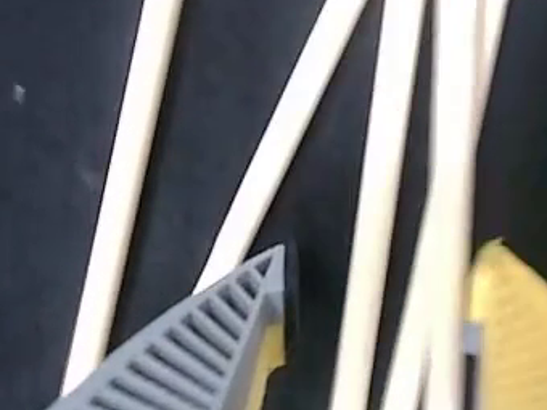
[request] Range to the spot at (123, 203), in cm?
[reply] 14.7 centimetres
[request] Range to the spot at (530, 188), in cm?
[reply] 12.7 centimetres
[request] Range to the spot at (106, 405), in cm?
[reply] 9.7 centimetres
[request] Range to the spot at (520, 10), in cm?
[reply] 11.9 centimetres
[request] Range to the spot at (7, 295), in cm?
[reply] 16.0 centimetres
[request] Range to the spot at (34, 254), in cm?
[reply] 15.6 centimetres
